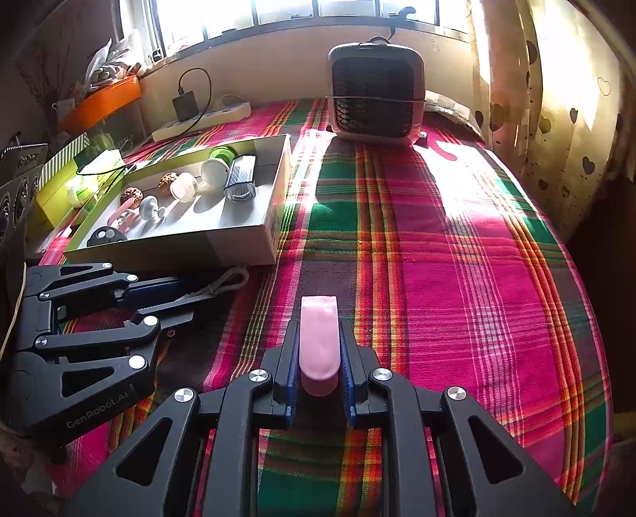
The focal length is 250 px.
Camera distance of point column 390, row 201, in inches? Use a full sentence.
The distance from the camera to point column 390, row 201 is 7.8 in.
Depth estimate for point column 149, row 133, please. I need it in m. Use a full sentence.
From where the picture was taken, point column 149, row 133 is about 0.532 m away.
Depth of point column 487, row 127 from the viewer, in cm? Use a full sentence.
Looking through the camera, point column 487, row 127 is about 31.9 cm away.
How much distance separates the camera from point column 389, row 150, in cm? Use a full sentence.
In camera coordinates, point column 389, row 150 has a depth of 26.3 cm.
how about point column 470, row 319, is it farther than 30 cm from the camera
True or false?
False
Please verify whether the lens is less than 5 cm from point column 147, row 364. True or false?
False
